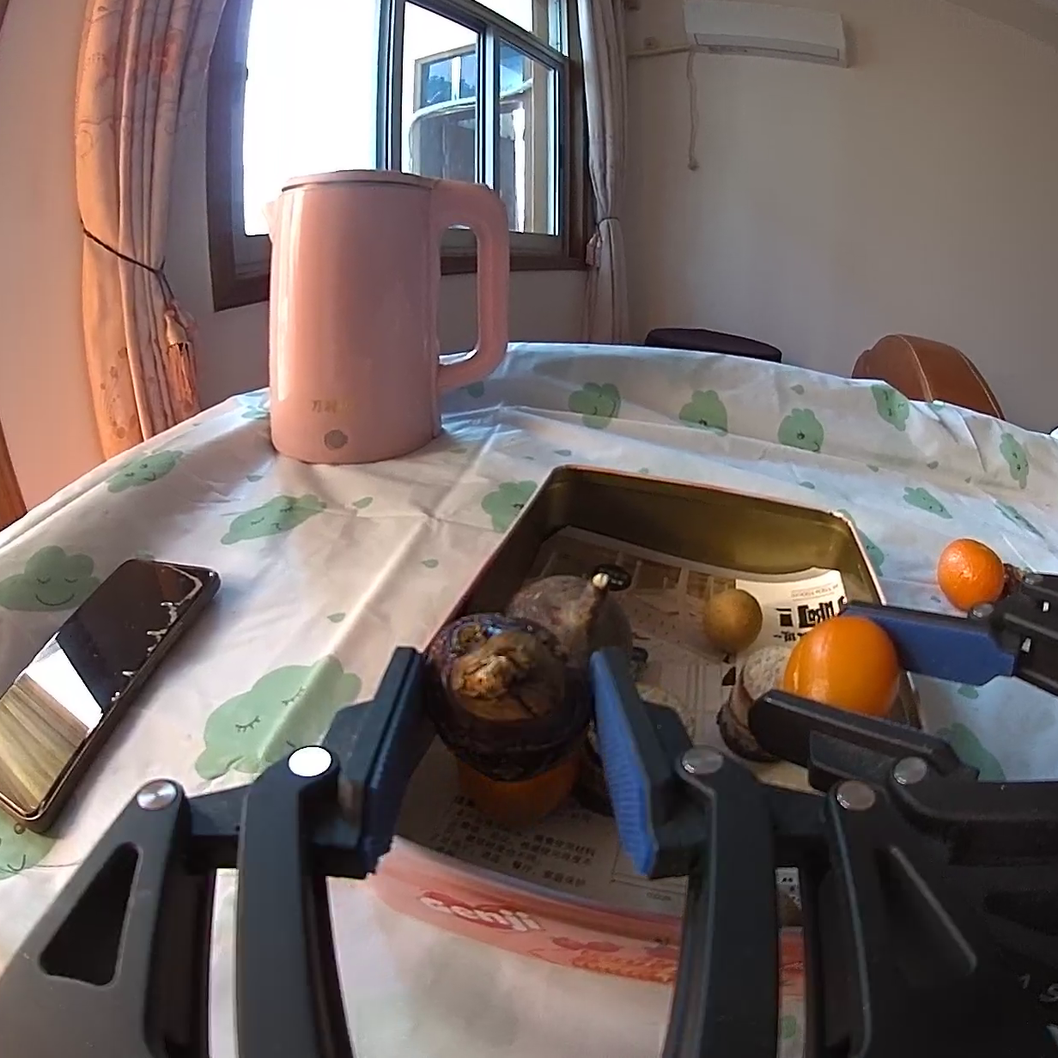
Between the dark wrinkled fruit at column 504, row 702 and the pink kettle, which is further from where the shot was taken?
the pink kettle
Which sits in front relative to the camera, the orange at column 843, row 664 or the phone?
the orange
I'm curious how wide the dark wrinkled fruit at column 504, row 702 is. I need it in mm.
33 mm
